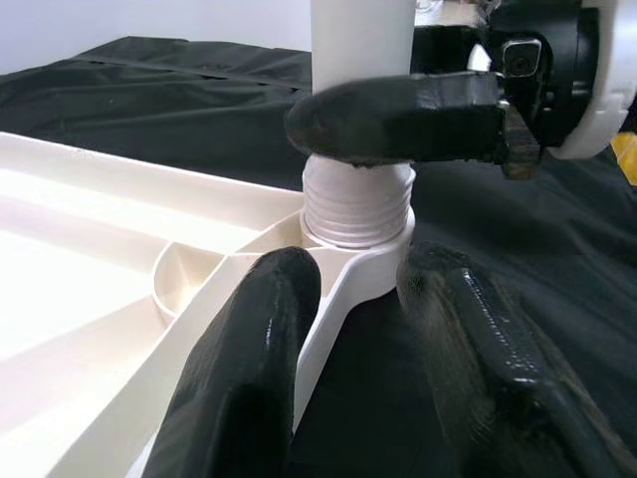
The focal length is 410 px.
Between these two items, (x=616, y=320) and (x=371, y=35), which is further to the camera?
(x=616, y=320)

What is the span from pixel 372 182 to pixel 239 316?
0.374ft

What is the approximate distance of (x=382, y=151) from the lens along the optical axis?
124 millimetres

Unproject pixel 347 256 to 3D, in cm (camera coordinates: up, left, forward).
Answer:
(-0.7, -1.2, 18.2)

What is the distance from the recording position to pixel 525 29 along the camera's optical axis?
0.13 m

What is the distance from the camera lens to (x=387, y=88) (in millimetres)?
119

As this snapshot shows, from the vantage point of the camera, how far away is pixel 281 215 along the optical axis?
8.36 inches

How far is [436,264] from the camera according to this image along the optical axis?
79mm

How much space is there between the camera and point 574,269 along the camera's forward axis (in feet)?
0.72

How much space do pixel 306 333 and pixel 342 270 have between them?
9.9 centimetres

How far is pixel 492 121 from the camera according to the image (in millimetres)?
121

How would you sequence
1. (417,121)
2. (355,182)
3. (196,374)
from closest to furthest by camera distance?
(196,374) < (417,121) < (355,182)

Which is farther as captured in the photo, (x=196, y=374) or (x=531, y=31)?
(x=531, y=31)

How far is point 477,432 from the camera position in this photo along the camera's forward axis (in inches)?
2.39

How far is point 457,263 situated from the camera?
77mm

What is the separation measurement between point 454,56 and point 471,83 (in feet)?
0.18

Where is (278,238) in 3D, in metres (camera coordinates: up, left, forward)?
(0.001, 0.020, 0.186)

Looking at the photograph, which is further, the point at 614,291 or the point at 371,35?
the point at 614,291

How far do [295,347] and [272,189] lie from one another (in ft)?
0.48

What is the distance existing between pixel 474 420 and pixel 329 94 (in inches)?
4.02

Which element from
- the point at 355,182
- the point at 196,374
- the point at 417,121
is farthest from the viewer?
the point at 355,182

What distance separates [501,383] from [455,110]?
85 mm

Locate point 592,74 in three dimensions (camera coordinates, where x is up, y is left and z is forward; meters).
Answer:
(0.055, -0.089, 0.131)
